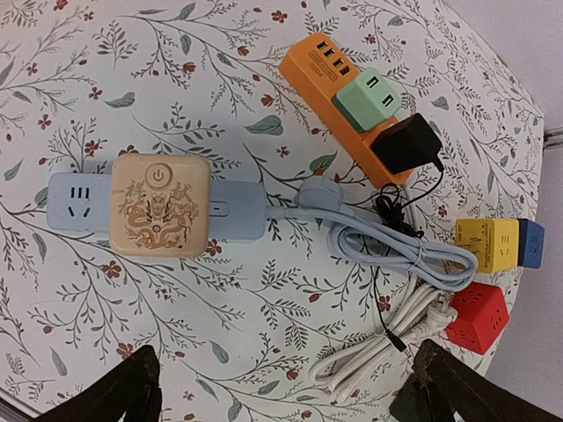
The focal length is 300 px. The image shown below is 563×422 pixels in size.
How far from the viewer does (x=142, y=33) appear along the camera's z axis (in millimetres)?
227

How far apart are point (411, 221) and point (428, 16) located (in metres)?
0.30

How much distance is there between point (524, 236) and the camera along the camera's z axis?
284 mm

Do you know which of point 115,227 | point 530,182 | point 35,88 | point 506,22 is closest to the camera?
point 115,227

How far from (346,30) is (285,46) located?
0.08m

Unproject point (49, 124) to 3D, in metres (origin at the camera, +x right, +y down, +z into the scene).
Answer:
(-0.206, -0.075, 0.202)

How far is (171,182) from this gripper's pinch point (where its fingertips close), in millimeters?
108

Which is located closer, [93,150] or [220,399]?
[93,150]

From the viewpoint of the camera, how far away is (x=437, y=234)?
0.31 meters

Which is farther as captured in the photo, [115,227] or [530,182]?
[530,182]

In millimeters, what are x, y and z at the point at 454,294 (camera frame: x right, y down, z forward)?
(203, 100, 306)

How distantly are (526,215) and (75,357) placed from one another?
61.6 centimetres

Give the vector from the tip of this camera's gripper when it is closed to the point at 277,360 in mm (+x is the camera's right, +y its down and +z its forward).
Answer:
(-6, 86, 161)

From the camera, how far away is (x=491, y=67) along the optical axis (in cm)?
36.5

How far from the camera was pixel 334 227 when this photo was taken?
0.26 metres

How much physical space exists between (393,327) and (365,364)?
0.05m

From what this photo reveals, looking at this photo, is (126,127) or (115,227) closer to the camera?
(115,227)

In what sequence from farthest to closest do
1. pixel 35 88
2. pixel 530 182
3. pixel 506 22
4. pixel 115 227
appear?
pixel 530 182 → pixel 506 22 → pixel 35 88 → pixel 115 227

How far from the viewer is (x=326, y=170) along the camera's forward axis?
0.27m

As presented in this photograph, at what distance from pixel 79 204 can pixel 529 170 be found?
0.60 m

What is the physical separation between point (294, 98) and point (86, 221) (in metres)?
0.21

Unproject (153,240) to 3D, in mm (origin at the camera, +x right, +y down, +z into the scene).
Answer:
(-69, 17, 149)

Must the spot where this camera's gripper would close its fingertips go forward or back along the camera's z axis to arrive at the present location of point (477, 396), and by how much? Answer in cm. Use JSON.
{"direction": "back", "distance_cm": 3.9}

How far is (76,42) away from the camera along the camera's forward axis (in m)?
0.21

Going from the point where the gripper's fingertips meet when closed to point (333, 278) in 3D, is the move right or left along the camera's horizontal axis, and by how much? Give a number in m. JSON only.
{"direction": "right", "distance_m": 0.046}

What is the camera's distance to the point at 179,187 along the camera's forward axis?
15.4 cm

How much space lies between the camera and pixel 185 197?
0.507 feet
